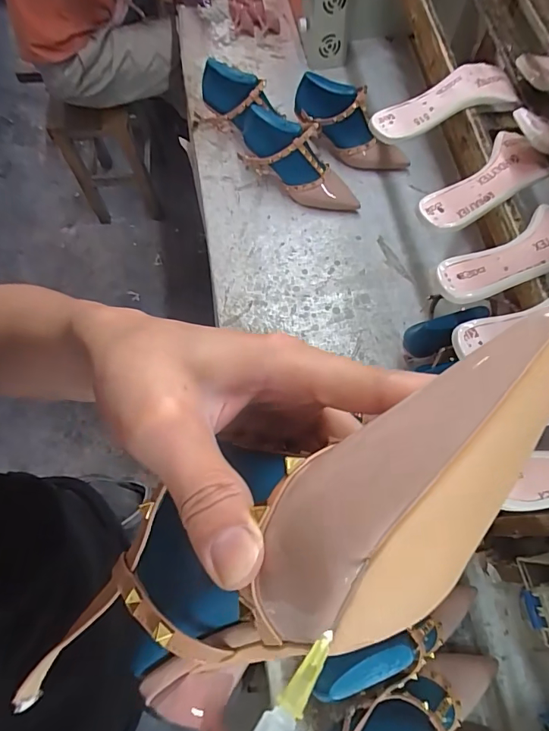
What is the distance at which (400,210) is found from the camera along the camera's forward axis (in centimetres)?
82.7

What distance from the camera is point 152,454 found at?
149 mm

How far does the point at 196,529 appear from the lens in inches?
5.79

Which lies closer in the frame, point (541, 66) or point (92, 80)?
point (541, 66)

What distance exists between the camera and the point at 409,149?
2.807 ft

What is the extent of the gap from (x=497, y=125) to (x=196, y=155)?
0.587 meters

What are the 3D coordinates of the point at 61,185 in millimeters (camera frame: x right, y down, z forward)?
(-737, -631, 1567)

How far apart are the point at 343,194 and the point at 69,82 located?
79.1 cm

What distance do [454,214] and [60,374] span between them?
39.6 cm

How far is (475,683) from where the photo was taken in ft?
1.714

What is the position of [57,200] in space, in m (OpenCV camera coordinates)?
(-0.758, -0.584, 1.579)

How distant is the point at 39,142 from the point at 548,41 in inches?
66.36

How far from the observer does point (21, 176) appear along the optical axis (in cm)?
161.4

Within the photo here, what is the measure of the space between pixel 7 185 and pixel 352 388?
6.224ft

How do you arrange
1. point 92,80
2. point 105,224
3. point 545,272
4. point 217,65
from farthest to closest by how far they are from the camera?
point 105,224, point 92,80, point 217,65, point 545,272

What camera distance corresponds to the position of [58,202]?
1.579 meters

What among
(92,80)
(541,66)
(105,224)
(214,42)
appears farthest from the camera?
(105,224)

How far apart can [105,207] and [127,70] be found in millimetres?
514

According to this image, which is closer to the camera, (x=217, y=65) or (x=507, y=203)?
(x=507, y=203)

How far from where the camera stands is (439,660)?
542 mm

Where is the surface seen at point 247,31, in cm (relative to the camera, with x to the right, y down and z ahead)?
(-5.4, -75.0, 97.4)

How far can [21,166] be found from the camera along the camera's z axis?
5.249ft

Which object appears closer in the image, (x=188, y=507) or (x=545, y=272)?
(x=188, y=507)
